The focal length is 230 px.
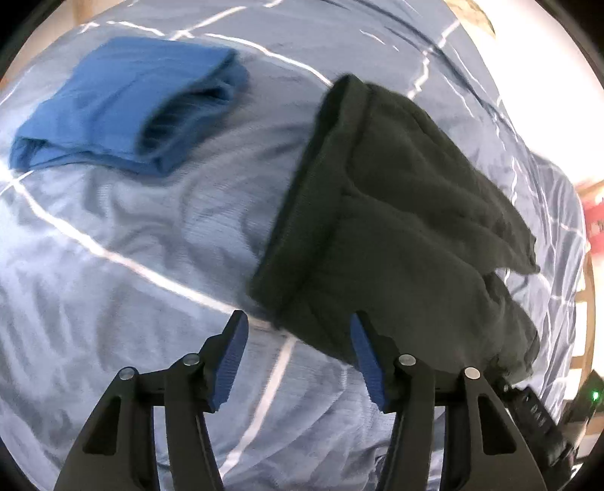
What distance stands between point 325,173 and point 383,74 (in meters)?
0.241

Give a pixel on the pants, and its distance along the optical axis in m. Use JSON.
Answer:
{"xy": [396, 226], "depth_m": 0.159}

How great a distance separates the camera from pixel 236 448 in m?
0.115

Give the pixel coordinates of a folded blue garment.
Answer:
(125, 109)

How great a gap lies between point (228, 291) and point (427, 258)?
0.152 m

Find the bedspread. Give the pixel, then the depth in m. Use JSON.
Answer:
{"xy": [132, 245], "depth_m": 0.129}

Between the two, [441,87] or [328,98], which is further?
[441,87]

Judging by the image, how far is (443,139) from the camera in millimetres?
218

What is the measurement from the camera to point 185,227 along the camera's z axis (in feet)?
0.481

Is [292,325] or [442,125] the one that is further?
[442,125]

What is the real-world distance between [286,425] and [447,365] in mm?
147

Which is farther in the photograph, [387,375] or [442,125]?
[442,125]

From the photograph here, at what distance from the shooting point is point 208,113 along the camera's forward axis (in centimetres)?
13.9

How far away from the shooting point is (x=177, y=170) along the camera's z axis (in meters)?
0.149

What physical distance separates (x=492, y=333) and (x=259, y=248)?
0.864 feet

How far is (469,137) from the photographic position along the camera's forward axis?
10.65 inches

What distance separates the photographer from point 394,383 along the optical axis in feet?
0.216

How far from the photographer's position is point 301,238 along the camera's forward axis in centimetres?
14.4

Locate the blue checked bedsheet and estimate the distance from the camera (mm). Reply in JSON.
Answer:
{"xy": [113, 233], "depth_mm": 123}

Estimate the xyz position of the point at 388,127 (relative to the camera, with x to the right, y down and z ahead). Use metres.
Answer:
(0.084, -0.122, 0.183)

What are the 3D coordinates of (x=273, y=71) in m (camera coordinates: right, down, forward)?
(-0.031, -0.216, 0.207)
